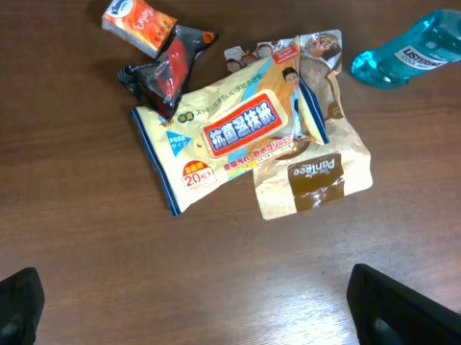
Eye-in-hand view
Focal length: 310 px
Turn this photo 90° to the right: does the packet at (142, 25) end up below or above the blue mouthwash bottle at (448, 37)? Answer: above
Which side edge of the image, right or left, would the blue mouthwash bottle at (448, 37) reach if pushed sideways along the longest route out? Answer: left
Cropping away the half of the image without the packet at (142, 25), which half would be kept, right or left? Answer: left
